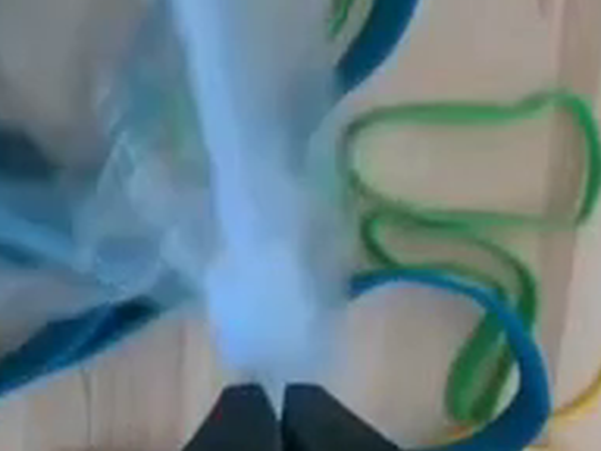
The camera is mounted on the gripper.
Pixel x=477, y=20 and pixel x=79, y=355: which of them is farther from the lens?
Pixel x=477, y=20
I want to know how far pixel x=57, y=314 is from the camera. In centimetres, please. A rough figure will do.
Approx. 22 cm
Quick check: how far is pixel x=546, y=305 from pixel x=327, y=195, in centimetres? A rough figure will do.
Approx. 7 cm
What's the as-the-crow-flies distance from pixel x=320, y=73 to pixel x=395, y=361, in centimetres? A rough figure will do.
Approx. 7 cm
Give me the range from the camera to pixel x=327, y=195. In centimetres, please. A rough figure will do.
Approx. 24 cm
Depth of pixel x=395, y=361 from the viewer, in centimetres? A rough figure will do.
Approx. 25 cm
